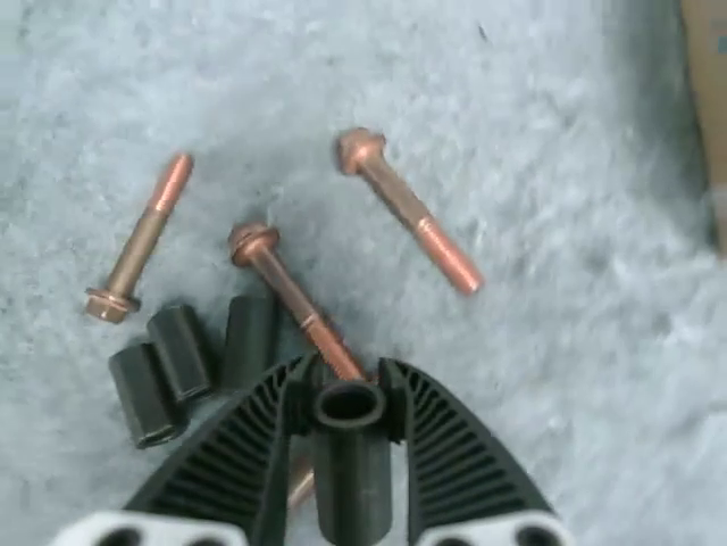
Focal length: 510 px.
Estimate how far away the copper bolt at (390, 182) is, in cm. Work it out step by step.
Real size: about 7.3 cm
Edges: (342, 133), (481, 274)
Apparent size = sqrt((481 - 342)^2 + (274 - 133)^2) = 198 px
Distance = focal length * real size / apparent size = 510 * 7.3 / 198 = 18.8 cm
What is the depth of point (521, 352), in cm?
16.8
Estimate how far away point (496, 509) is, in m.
0.081
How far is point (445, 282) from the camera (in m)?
0.180
